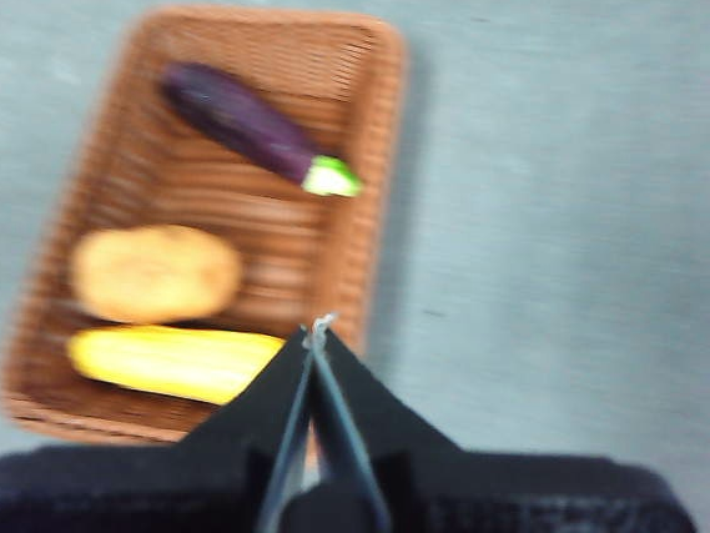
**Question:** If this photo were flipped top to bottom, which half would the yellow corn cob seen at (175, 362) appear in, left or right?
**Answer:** left

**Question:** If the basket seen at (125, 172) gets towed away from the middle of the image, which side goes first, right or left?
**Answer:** left

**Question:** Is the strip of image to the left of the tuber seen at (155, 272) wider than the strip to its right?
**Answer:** no

